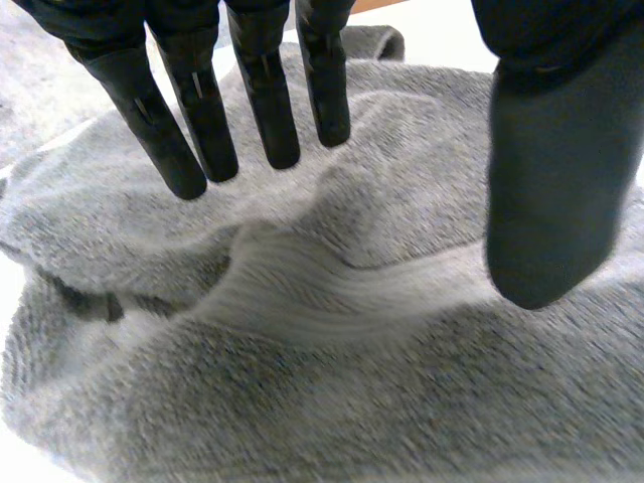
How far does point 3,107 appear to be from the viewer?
2.023ft

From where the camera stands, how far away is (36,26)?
0.64 m
